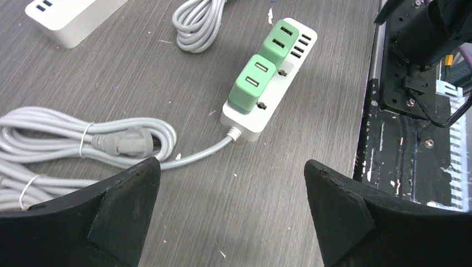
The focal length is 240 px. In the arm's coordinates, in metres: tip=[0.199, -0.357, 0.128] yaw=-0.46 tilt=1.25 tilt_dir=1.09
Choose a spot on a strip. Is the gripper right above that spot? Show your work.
Strip: pixel (251, 123)
Spot straight below the gripper: (224, 191)
Gap right in the picture ≈ 0.025 m
Gap up in the picture ≈ 0.064 m
Picture right, in the arm's axes = (cos(yaw), sin(yaw)) = (cos(-0.46), sin(-0.46)) = (0.896, -0.444)
Picture up, in the arm's axes = (-sin(yaw), cos(yaw)) = (0.444, 0.896)
Move = gap right × picture right + gap up × picture up = 0.025 × (0.896, -0.444) + 0.064 × (0.444, 0.896) = (0.051, 0.046) m
Goal = tip + move = (0.199, -0.357) + (0.051, 0.046) = (0.250, -0.311) m
Length of the move = √(0.051² + 0.046²) = 0.069 m
Lined up (within 0.02 m)? 0.069 ≥ 0.02, so no
